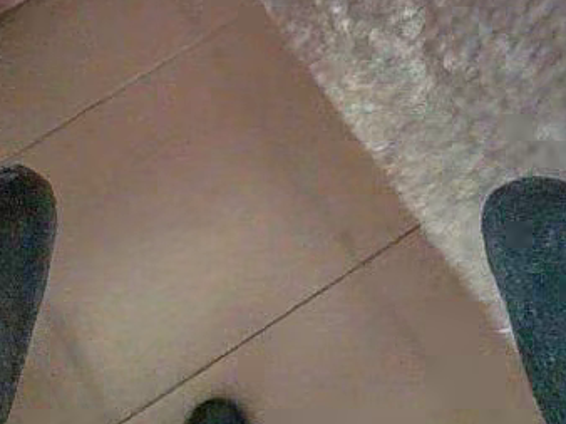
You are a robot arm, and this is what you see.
Input: Which of these is closer to the viewer: the surface at (x=15, y=339) or the surface at (x=158, y=205)?
Output: surface at (x=15, y=339)
Input: Which of the surface at (x=548, y=369) and the surface at (x=143, y=171) is at the front, depth-wise?
Output: surface at (x=548, y=369)
Input: What depth would a depth sensor at the camera report for the surface at (x=114, y=109)? (Unit: centimetres) Just the number.
Output: 70.0
Input: Where along the depth axis is the surface at (x=108, y=307), counting from the camera? (Unit: centimetres) Just the number.
Output: 67.1
Input: How far away from the viewer does the surface at (x=211, y=366) sit? (Unit: centimetres) Just the number.
Output: 67.3
